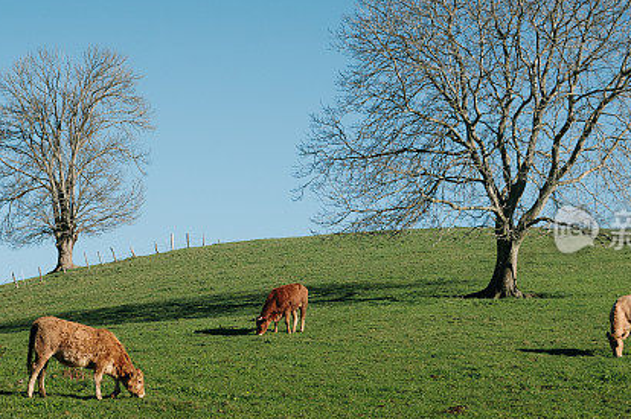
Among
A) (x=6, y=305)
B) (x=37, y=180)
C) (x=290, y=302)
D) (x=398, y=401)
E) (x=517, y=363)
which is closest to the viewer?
(x=398, y=401)

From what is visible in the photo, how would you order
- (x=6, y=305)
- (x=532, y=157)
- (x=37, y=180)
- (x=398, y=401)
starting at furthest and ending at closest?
(x=37, y=180), (x=6, y=305), (x=532, y=157), (x=398, y=401)

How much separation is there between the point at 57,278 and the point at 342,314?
33.8 meters

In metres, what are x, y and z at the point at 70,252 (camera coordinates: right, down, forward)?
(-20.29, 3.55, 67.41)

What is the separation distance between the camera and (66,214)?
66.2 meters

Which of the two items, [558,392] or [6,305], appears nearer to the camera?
[558,392]

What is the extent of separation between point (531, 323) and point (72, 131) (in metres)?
45.4

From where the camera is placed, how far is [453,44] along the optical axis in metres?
40.5

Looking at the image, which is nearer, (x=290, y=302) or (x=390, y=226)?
(x=290, y=302)

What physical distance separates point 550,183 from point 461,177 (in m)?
4.24

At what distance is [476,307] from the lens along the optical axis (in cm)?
3755

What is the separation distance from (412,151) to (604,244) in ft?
82.5

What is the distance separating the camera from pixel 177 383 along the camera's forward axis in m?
22.6

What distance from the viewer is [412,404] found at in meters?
20.9

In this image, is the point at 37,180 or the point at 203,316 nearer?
the point at 203,316

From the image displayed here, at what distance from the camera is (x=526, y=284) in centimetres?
4442

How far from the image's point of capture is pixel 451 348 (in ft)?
94.6

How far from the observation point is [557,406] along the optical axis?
21.0 m

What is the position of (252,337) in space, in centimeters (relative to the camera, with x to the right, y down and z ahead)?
(-245, 495, 3163)

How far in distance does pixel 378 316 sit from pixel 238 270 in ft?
71.5

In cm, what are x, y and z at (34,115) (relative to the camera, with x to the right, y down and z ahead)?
(-2289, -768, 6631)

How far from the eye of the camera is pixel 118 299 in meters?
48.9

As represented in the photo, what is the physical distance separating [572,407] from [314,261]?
3846 cm
